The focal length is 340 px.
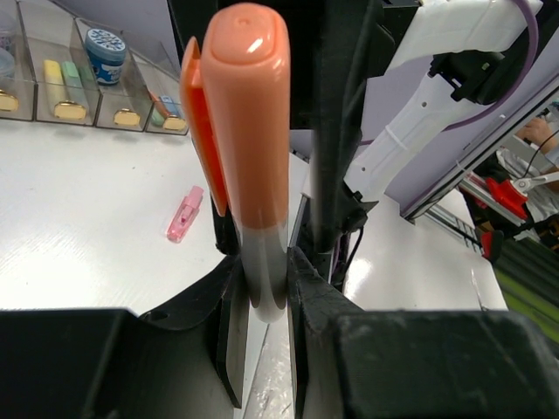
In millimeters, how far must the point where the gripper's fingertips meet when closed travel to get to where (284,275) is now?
45

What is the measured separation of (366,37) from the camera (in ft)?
0.36

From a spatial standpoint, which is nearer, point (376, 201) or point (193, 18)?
point (193, 18)

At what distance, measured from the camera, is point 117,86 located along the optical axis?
62.1 cm

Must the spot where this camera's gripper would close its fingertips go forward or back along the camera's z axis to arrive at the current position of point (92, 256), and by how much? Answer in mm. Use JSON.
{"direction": "forward", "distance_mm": 253}

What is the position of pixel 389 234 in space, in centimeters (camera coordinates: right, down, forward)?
(24.6, 4.6, 78.4)

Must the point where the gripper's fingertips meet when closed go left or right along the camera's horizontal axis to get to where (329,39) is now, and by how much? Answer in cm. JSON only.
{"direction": "right", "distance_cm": 2.0}

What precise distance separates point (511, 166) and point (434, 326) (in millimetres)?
1688

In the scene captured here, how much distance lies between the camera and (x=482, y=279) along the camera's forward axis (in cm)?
86.1

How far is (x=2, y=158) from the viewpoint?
1.385ft

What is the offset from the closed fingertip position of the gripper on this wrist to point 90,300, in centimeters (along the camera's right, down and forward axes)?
(-20.3, 7.8, 22.1)

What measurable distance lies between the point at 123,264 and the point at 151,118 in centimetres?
27.4

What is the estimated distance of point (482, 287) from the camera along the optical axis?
836 millimetres

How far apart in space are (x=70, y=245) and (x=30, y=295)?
0.07 metres

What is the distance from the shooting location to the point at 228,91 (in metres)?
0.06

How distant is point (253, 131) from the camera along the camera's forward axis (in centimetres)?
6.8

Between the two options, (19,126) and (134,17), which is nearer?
(19,126)

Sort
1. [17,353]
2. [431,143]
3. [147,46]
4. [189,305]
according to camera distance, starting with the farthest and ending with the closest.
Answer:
[431,143], [147,46], [189,305], [17,353]

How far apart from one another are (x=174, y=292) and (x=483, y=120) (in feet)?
2.29

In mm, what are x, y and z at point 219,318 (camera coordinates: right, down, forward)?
(-13, 22, 71)

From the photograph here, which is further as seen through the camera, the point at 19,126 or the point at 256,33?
the point at 19,126

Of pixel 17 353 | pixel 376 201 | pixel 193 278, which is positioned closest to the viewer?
pixel 17 353

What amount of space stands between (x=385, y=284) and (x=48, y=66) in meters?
0.69

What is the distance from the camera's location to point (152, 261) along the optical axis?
0.44 m

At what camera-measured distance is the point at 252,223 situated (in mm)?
90

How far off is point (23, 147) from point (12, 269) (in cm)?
18.5

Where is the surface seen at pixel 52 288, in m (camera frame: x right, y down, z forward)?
(-0.243, 0.079, 0.359)
